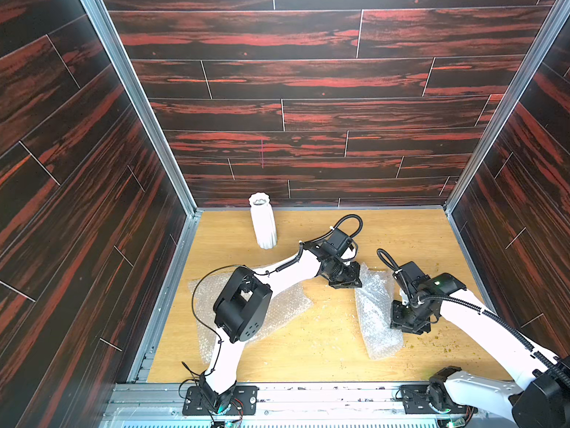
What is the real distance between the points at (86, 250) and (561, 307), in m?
1.230
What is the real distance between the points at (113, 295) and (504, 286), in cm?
123.5
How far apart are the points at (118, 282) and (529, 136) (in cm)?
129.8
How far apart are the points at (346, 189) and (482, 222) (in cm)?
53.9
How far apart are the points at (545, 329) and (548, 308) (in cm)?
6.4
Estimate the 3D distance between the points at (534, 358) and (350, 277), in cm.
43.9
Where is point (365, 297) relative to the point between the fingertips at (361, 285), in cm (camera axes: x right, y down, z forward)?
0.3, 2.7, -4.7
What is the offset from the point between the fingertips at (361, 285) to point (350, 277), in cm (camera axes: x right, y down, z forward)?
-4.8, -4.0, -8.4
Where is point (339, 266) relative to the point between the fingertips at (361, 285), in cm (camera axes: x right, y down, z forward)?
-8.1, -7.4, -9.9
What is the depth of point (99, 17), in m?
0.693
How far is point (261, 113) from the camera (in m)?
0.897
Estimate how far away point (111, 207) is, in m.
0.760
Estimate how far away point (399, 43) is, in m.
0.749
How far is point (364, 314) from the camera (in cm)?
81.4
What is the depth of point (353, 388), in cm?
78.2
